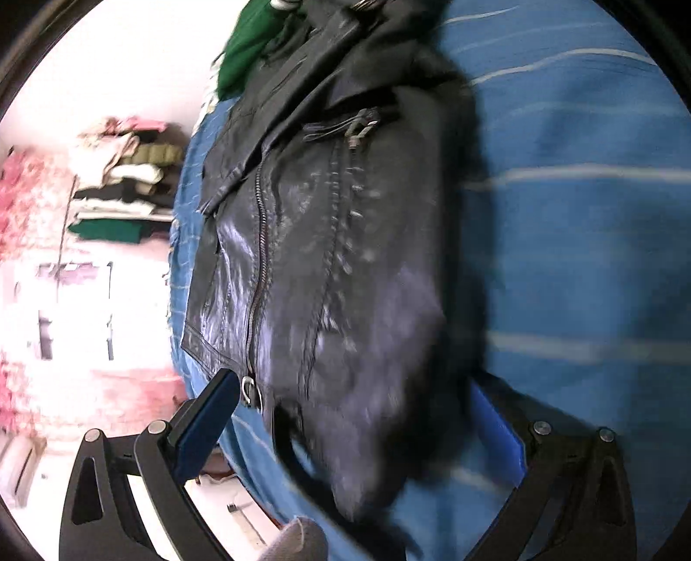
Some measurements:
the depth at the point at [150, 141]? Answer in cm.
128.7 centimetres
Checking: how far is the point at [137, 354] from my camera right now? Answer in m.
1.600 metres
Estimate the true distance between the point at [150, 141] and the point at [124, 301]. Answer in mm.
1194 millimetres
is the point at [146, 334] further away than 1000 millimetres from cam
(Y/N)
Y
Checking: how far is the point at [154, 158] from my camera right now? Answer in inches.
48.6 inches
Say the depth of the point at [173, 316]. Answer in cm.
55.2 centimetres
